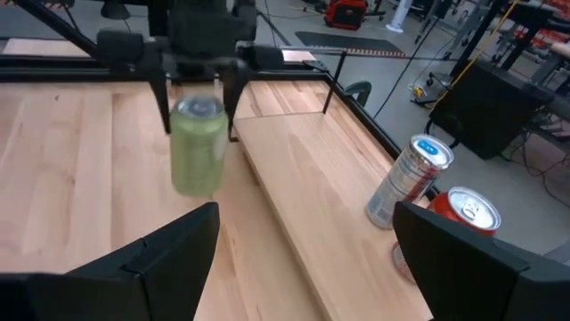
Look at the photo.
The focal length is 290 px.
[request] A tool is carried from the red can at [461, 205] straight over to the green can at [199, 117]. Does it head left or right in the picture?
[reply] left
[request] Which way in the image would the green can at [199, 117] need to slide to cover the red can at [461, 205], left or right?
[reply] right
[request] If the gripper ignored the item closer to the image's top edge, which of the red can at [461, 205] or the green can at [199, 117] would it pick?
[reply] the red can
